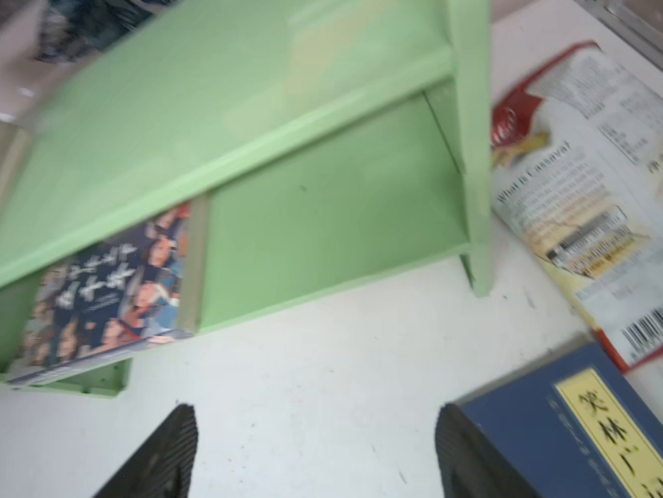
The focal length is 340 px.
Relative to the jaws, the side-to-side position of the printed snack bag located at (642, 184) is 26.5 centimeters right.
